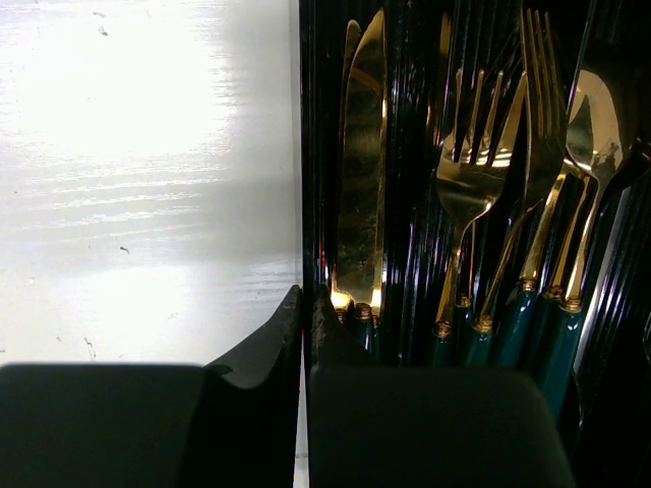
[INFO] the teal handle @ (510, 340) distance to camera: 6.7 in
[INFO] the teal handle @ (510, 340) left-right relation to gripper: right
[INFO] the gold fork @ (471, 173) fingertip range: 2.9 in
